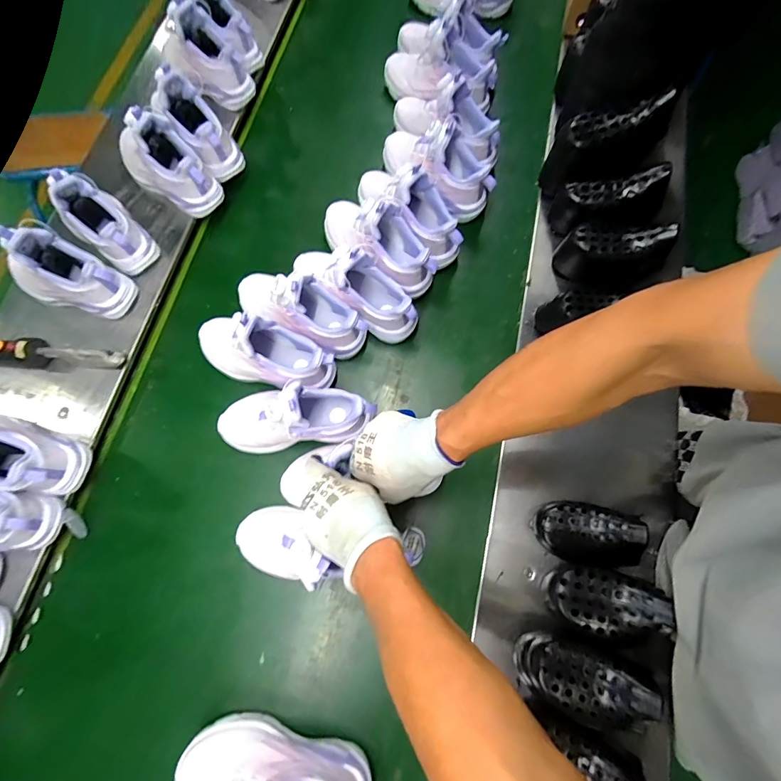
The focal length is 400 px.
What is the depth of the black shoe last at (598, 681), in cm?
43.0
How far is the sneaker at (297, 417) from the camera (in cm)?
53.9
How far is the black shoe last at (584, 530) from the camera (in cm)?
49.1
